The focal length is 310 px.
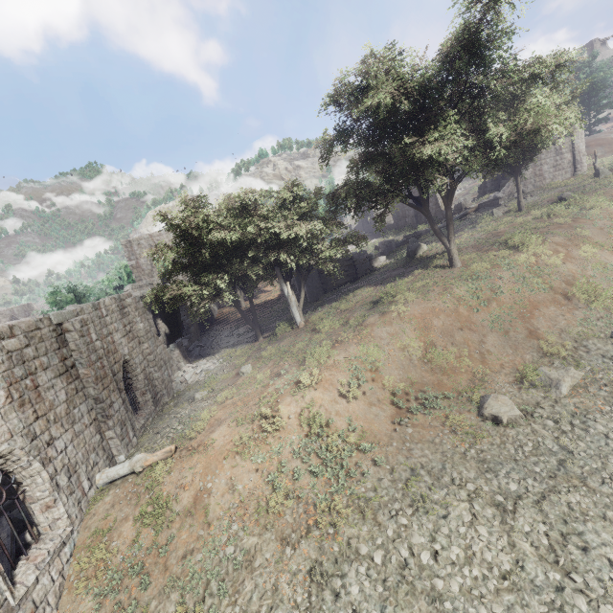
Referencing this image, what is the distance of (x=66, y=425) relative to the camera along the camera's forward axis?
9.80 meters

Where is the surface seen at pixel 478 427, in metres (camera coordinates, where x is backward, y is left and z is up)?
(-10.20, -5.72, -4.03)

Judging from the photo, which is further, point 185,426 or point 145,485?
point 185,426

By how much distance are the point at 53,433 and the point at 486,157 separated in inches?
815

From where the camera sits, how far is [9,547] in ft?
26.8

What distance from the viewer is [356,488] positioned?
8.66 m

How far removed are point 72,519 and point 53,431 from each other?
2.57 metres

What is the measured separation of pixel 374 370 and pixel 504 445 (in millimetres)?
4765

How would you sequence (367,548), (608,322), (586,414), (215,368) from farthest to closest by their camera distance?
(215,368) > (608,322) > (586,414) > (367,548)

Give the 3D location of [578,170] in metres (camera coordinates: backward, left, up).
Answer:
(-30.55, -27.16, 13.60)

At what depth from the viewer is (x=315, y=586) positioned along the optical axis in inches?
274

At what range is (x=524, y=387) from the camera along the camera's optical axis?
1130 cm

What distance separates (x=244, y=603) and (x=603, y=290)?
18.4 metres

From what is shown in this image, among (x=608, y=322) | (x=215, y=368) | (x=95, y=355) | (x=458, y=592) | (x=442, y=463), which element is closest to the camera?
(x=458, y=592)

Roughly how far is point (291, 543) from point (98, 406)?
8594 mm

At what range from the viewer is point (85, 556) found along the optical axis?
8.22 meters

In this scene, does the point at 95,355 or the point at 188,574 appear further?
the point at 95,355

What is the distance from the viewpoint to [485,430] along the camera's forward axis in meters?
9.99

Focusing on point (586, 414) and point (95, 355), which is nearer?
point (586, 414)

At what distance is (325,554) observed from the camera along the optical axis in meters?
7.44

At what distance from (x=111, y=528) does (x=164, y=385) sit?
30.1 feet

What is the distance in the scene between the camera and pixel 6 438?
25.3ft

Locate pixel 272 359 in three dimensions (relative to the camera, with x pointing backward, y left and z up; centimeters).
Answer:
(-1595, 177, -277)
